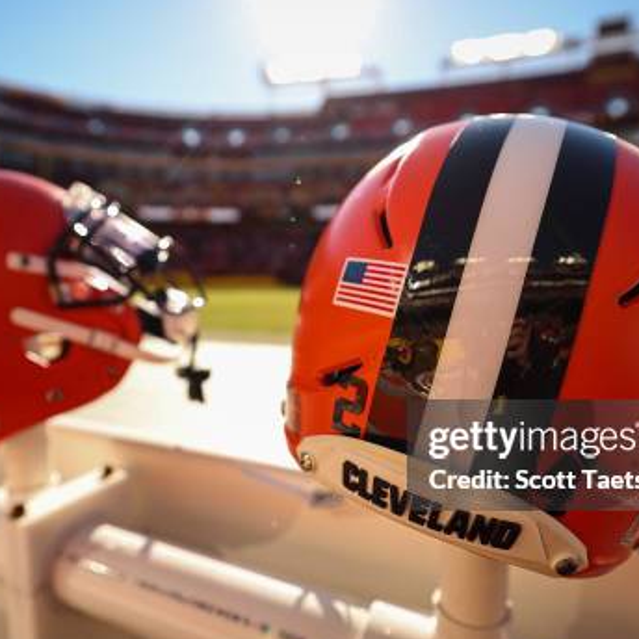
Q1. Planning a pinch grasp: is the american flag decal narrower than the 21mm finger gap? Yes or no?
A1. No.

